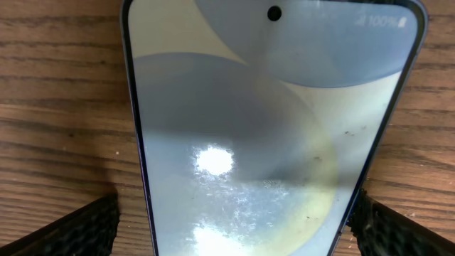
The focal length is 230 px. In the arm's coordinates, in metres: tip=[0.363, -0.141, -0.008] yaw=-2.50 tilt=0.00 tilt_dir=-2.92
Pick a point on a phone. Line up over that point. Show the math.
Phone: pixel (267, 77)
Going straight down, the gripper lands at: (225, 210)
Error right in the image ≈ 0.012 m
Error up in the image ≈ 0.057 m
Image right, in the arm's axes = (cos(yaw), sin(yaw)) = (cos(-2.50), sin(-2.50)) = (-0.801, -0.598)
Image up, in the arm's axes = (-sin(yaw), cos(yaw)) = (0.598, -0.801)
Move = error right × image right + error up × image up = 0.012 × (-0.801, -0.598) + 0.057 × (0.598, -0.801) = (0.024, -0.053) m
New position = tip + move = (0.363, -0.141) + (0.024, -0.053) = (0.387, -0.194) m
Length of the move = √(0.024² + (-0.053)²) = 0.058 m
Lined up already (within 0.02 m)? 0.058 ≥ 0.02, so no
